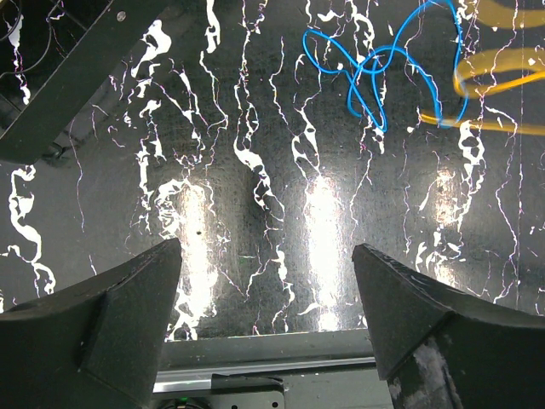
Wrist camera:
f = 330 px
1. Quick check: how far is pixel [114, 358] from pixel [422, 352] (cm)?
7.9
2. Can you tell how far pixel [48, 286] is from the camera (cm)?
31.5
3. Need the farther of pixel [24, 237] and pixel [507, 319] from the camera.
pixel [24, 237]
